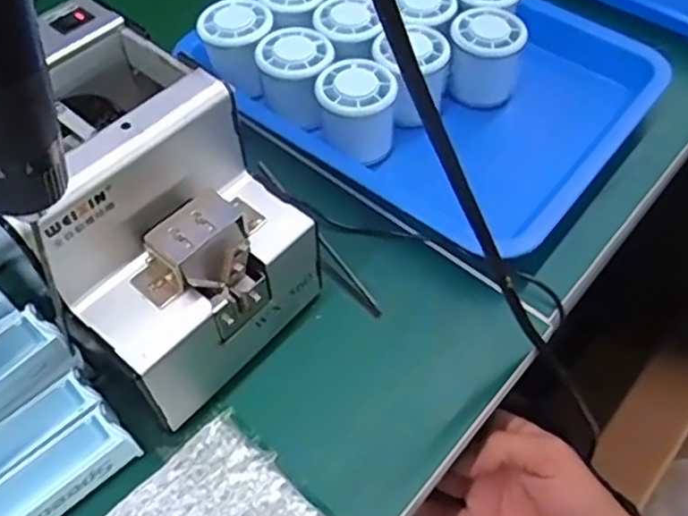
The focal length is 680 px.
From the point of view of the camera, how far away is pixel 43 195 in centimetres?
26.1

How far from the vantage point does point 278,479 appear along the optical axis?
37.6 centimetres

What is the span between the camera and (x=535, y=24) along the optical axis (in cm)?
57.1

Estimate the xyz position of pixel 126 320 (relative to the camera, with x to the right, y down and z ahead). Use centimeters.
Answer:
(-10.7, 3.1, 34.6)

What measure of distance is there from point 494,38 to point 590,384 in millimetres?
527

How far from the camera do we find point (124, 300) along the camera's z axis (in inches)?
13.88

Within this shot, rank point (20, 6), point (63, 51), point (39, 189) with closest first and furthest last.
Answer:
1. point (20, 6)
2. point (39, 189)
3. point (63, 51)

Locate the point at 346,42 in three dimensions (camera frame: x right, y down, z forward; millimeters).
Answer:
(2, -161, 500)

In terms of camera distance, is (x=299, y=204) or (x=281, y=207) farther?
(x=299, y=204)

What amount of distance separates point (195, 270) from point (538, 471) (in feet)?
0.765

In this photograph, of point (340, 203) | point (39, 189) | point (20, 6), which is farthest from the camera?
point (340, 203)

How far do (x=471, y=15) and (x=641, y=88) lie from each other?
0.151 m

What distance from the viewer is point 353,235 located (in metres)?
0.469

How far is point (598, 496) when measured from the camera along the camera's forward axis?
0.399 meters

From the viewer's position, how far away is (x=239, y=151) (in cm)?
38.5

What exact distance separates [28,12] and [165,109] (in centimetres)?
12.1

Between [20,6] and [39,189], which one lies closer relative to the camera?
[20,6]

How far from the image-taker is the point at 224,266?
0.360 m

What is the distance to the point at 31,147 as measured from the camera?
0.244 metres

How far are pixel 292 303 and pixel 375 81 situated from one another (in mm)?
169

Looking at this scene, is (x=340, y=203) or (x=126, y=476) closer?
(x=126, y=476)

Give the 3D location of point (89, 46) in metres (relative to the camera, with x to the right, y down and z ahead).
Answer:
(-0.139, -0.116, 0.375)

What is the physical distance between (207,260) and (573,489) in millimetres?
247
